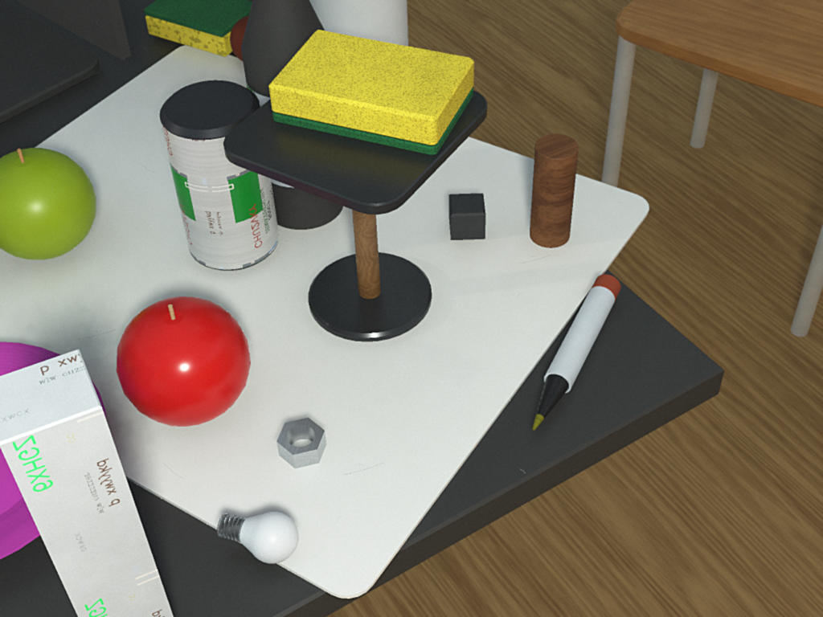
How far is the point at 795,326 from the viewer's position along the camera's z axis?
1.833 metres

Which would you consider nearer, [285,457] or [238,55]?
[285,457]

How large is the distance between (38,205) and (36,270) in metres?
0.063

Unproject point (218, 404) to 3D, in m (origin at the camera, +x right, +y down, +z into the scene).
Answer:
(-0.115, 0.057, 0.655)

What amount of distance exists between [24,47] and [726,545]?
112.5 cm

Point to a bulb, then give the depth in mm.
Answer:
(262,534), 597 mm

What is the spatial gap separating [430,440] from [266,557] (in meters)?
0.129

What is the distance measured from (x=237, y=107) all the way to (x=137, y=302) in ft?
0.513

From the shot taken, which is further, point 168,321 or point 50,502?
point 168,321

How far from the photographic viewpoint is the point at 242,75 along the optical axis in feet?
3.192

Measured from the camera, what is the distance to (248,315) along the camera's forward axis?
756 millimetres

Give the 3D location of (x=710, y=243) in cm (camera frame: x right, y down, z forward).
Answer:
(54.8, -11.8, 201.3)

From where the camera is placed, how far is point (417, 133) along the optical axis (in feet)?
2.052

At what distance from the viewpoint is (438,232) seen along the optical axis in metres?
0.813

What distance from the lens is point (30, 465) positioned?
45.4 centimetres

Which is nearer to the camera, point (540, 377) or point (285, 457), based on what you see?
point (285, 457)

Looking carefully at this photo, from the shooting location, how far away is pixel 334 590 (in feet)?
1.970

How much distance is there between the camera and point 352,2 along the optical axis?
80.6cm

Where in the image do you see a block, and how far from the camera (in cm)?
[467,216], 78.9 cm
